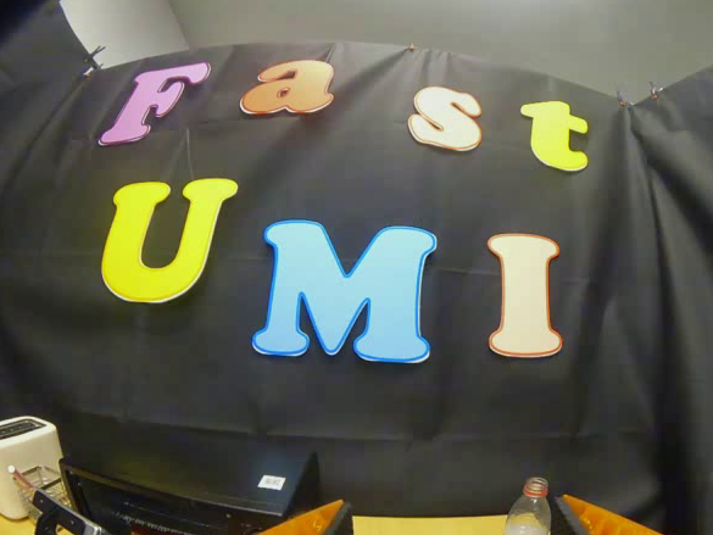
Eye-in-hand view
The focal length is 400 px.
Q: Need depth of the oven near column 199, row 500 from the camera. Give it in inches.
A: 12.7 inches
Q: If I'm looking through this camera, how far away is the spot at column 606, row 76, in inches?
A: 46.0 inches
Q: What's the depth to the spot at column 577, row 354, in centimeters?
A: 74.9 centimeters
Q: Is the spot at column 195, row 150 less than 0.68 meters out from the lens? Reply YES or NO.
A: NO
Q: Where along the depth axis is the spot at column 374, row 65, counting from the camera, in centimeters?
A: 102.4 centimeters
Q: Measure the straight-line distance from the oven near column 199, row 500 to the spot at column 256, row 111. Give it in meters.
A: 0.943 meters
